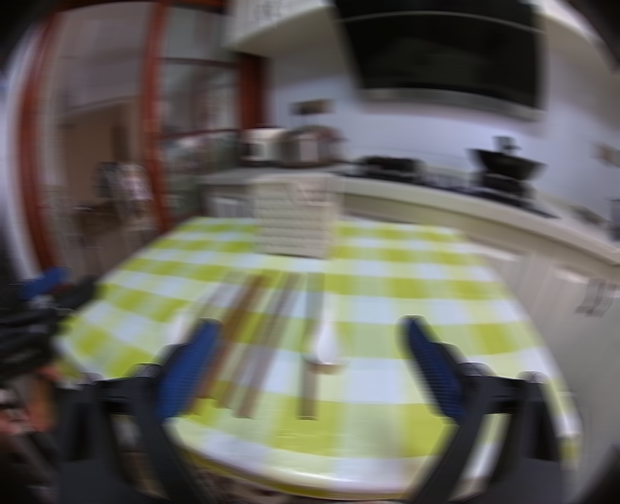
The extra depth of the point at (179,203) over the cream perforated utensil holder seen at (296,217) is 835 millimeters.
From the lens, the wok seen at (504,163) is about 540 millimeters away.
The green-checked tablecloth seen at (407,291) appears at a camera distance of 345 millimeters.
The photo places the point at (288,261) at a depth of 446 millimeters.
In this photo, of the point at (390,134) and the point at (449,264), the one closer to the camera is the point at (449,264).
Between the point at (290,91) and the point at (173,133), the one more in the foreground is the point at (173,133).
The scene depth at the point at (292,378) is 219 millimeters.
